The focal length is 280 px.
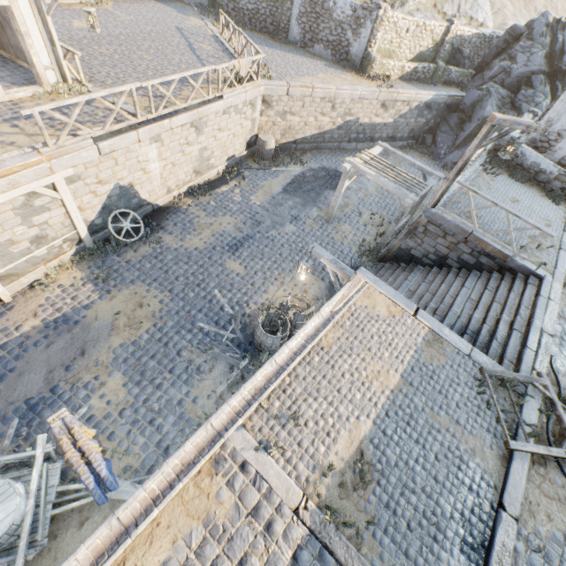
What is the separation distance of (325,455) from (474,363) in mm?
4021

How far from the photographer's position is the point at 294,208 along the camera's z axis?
1375 cm

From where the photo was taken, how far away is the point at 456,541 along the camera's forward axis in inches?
165

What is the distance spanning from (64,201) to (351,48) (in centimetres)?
1923

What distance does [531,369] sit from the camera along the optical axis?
629 cm

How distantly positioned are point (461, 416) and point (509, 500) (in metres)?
1.30

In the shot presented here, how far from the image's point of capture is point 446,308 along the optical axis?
28.7 feet

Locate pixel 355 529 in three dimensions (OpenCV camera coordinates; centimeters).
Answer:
(102, 349, 401)

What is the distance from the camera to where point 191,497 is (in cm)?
390

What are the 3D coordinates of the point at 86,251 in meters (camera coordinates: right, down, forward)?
(-6.81, -1.09, 9.80)

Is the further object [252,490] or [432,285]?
[432,285]

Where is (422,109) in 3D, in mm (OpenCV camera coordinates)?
(9298, -11600, 18891)

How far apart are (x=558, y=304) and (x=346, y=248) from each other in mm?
7156

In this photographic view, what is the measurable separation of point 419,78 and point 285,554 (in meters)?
25.6

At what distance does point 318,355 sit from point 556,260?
916cm

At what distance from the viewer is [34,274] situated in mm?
8789

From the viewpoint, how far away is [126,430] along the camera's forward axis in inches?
275

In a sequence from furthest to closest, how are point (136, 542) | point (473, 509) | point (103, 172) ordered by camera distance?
point (103, 172), point (473, 509), point (136, 542)

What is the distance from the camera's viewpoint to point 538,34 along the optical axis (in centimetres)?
1767

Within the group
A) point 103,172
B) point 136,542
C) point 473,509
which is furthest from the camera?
point 103,172

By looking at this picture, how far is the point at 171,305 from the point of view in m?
9.30

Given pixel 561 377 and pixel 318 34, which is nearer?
pixel 561 377

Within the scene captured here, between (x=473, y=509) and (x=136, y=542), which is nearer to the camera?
(x=136, y=542)
